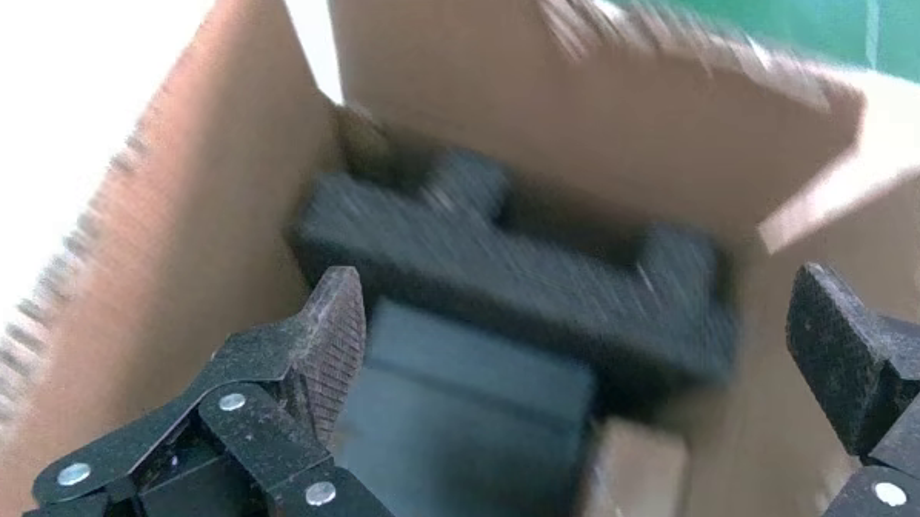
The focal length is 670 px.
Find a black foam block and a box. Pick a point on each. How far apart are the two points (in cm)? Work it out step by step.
Black foam block: pixel (526, 270), depth ≈ 39.7 cm
Box: pixel (634, 485), depth ≈ 43.7 cm
Difference across the image ≈ 15.8 cm
Depth difference = 43.7 − 39.7 = 4.0 cm
Distance = √(difference across the image² + depth difference²) = √(15.8² + 4.0²) = 16.3 cm
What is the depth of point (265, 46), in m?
0.30
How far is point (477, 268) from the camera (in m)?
0.39
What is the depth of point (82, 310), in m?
0.23
